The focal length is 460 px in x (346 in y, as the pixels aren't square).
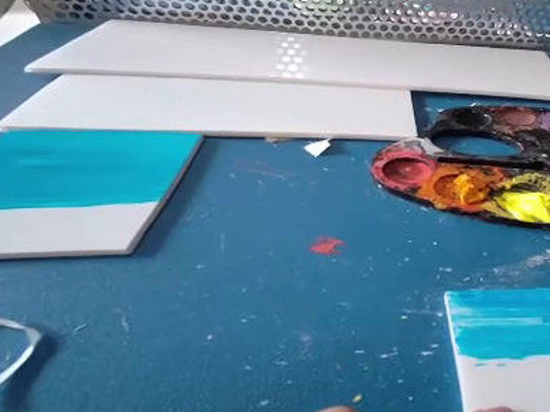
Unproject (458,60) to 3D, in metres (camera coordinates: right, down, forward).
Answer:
(0.154, -0.169, 0.363)

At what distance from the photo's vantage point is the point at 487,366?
0.164 metres

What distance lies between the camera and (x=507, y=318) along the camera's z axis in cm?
17.6

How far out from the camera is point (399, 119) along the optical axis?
11.85 inches

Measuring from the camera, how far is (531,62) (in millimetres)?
354

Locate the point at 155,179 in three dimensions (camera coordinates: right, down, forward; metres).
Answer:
(-0.056, -0.020, 0.276)

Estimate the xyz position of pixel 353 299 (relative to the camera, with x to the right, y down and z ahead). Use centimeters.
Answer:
(3.4, 5.2, 20.3)

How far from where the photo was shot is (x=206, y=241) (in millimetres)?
242

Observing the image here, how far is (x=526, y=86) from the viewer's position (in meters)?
0.322

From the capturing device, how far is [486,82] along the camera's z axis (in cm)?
32.8

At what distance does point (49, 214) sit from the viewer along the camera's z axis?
26.3 centimetres

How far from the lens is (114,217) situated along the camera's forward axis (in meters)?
0.256
